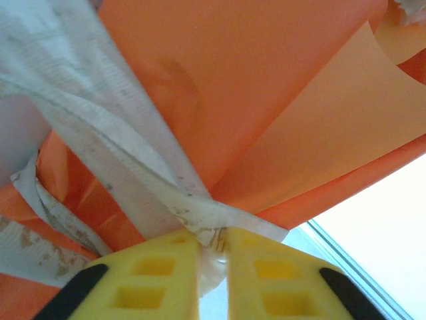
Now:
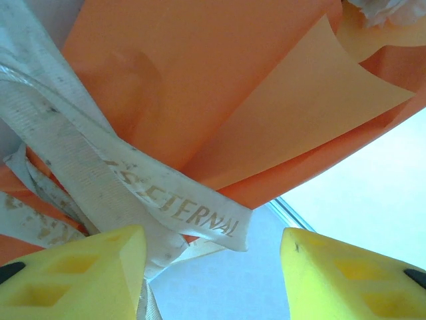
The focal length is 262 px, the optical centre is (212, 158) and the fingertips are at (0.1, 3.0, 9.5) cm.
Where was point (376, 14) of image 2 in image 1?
[419, 10]
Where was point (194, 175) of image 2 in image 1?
[227, 193]
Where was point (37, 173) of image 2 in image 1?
[49, 198]
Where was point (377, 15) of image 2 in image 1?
[420, 11]
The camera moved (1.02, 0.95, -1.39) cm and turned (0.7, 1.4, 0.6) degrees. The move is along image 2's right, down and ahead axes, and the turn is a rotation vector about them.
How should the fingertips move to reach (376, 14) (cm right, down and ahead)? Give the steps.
Same point in image 1: (419, 10)
Lens distortion: small
Without the rotation = (419, 10) rotated by (-0.7, -1.4, -0.6) degrees = (406, 15)
Disparity in x = 406 − 376 = 30 px
Pixels from centre = 406 − 212 = 194 px
Depth = (focal length × move right − pixels from centre × move ahead) ÷ disparity = (262 × 1.02 − 194 × (-1.39)) ÷ 30 = (267.24 − (-269.66)) ÷ 30 = 536.9 ÷ 30 = 17.9 cm
Right of the camera ≈ 11.4 cm
Down from the camera ≈ -10.0 cm
Offset = (right, down, depth) − fingertips = (11.4, -10.0, 17.9) − (0.1, 3.0, 9.5) = (11.3, -13.0, 8.4) cm
Between the fingers? no
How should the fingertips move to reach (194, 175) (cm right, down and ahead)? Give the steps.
Same point in image 1: (227, 193)
Lens distortion: small
Without the rotation = (227, 193) rotated by (-0.7, -1.4, -0.6) degrees = (221, 196)
Disparity in x = 221 − 194 = 27 px
Pixels from centre = 221 − 212 = 9 px
Depth = (focal length × move right − pixels from centre × move ahead) ÷ disparity = (262 × 1.02 − 9 × (-1.39)) ÷ 27 = (267.24 − (-12.51)) ÷ 27 = 279.75 ÷ 27 = 10.4 cm
Right of the camera = (x − centre x) × depth ÷ focal length = (194 − 212) × 10.4 ÷ 262 = -0.7 cm
Down from the camera = (y − centre y) × depth ÷ focal length = (175 − 158) × 10.4 ÷ 262 = 0.7 cm
Offset = (right, down, depth) − fingertips = (-0.7, 0.7, 10.4) − (0.1, 3.0, 9.5) = (-0.8, -2.3, 0.9) cm
Between the fingers? no
